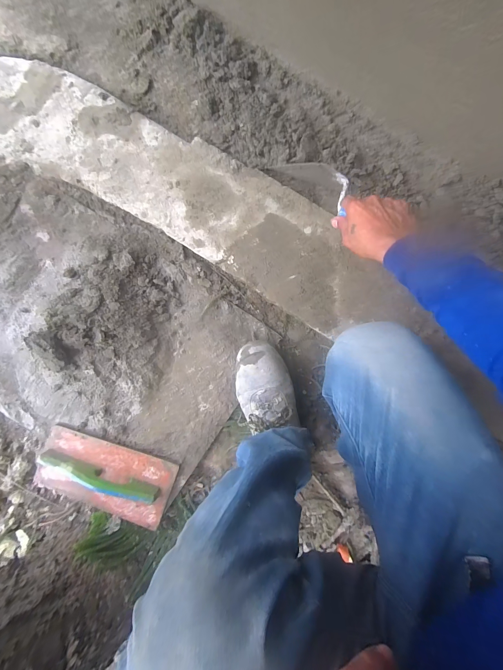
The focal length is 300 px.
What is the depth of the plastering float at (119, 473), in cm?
65.1
